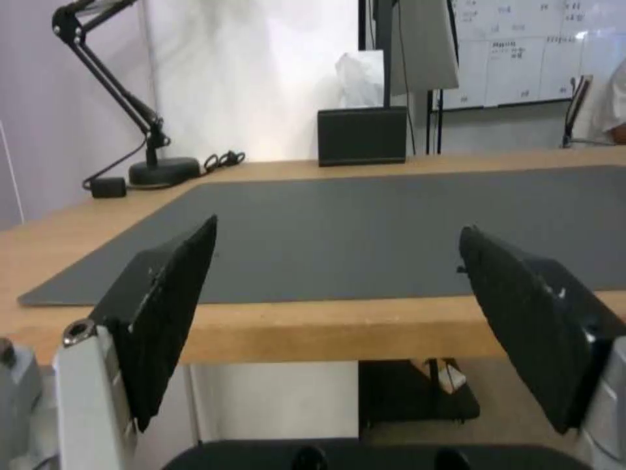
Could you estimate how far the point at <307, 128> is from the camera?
roughly 0.834 meters
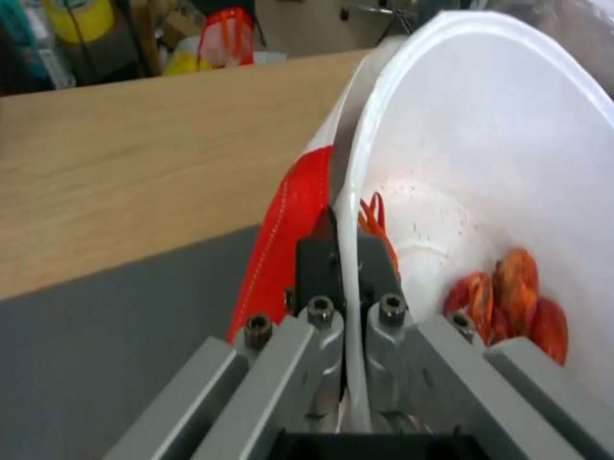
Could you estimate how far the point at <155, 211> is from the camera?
roughly 0.414 meters
